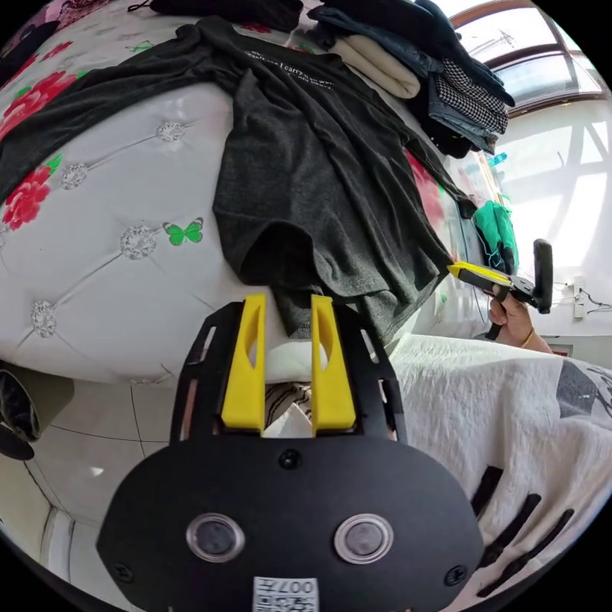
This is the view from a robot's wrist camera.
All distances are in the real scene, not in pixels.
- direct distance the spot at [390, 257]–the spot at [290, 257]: 174 millimeters.
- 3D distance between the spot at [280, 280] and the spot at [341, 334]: 126 millimeters.
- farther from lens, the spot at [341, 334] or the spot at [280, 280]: The spot at [280, 280].
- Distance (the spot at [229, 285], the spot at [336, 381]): 152 millimeters.
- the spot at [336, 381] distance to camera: 75 millimeters.
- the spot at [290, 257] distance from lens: 208 millimeters.
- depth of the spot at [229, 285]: 192 millimeters.
